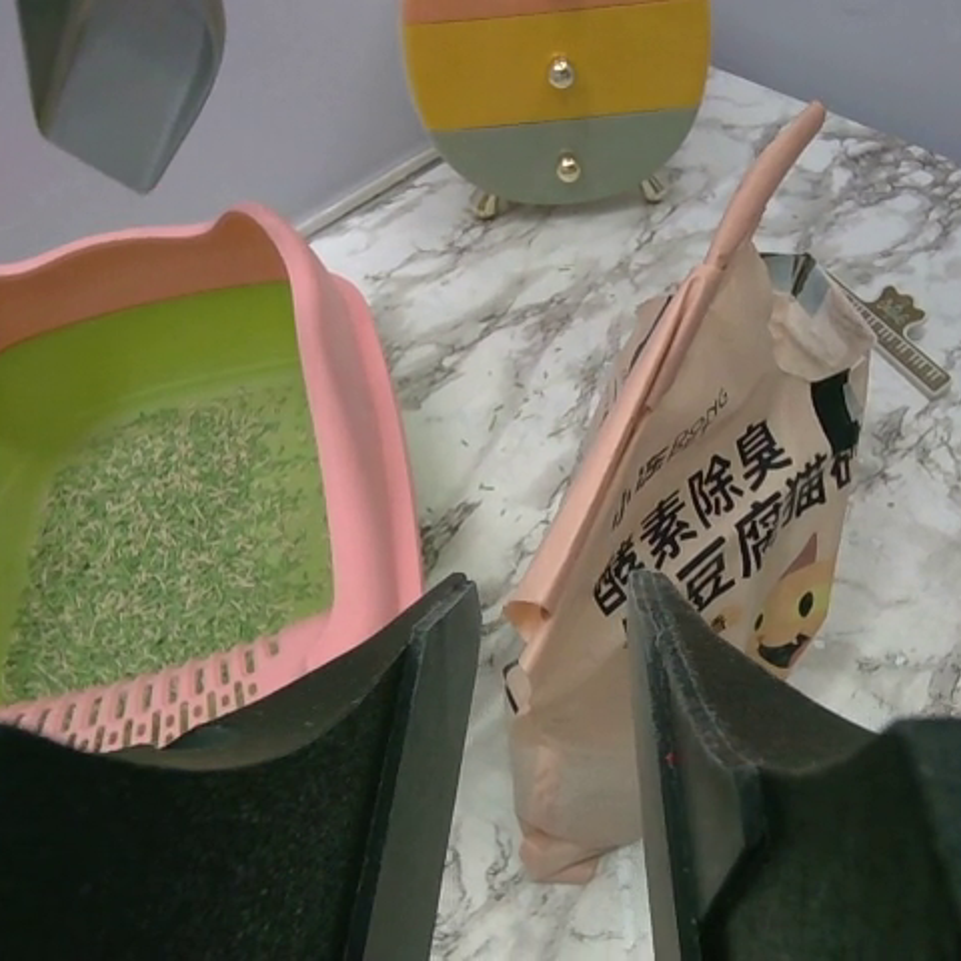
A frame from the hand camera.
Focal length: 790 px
**Should the operator aim the camera further left or right to frame the beige pouch in the middle?
a) left
b) right**
b) right

**To move the beige pouch closer to the middle of the picture, which way would it have to go, right or left?
a) left
b) right**
a) left

